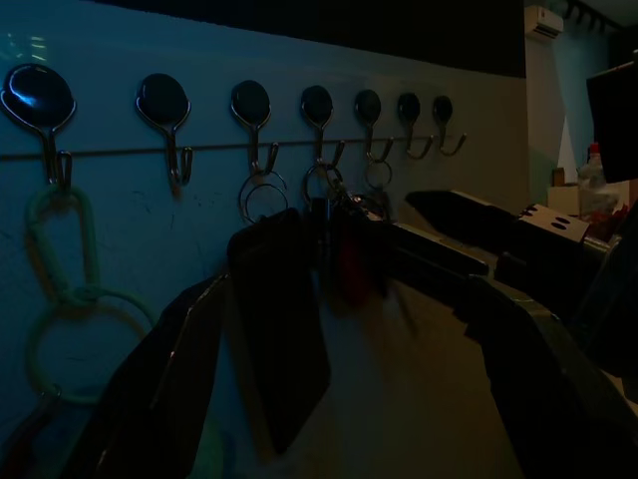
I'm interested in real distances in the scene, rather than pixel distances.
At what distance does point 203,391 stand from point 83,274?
7.8cm

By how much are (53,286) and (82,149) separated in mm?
46

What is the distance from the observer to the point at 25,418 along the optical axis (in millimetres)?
124

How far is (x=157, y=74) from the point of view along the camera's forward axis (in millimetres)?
148

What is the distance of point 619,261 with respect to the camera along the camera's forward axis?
139 millimetres

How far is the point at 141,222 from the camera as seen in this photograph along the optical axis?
0.151 meters

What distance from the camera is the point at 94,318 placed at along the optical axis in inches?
5.46

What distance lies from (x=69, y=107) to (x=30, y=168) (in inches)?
0.90

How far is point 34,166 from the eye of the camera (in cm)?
12.5

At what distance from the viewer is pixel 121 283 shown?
14.6cm

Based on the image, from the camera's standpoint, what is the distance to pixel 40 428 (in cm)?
12.4

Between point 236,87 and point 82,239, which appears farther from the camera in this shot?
point 236,87

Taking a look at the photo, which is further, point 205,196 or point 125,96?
point 205,196

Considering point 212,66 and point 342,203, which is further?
point 342,203

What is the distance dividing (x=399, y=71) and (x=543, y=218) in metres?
0.138

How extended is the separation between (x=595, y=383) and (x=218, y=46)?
17.5 centimetres

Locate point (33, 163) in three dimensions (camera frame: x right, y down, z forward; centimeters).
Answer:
(-8.9, -2.5, 12.4)

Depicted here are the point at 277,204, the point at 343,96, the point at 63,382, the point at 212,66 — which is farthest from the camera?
the point at 343,96

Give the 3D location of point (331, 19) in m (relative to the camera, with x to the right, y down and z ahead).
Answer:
(0.007, -0.124, 0.223)

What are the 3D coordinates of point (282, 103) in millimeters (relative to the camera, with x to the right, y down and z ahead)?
(-17, -67, 195)

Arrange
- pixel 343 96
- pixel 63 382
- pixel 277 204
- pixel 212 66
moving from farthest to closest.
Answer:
pixel 343 96 → pixel 277 204 → pixel 212 66 → pixel 63 382

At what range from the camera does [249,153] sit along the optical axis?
0.596 ft

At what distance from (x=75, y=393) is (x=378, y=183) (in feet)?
0.603
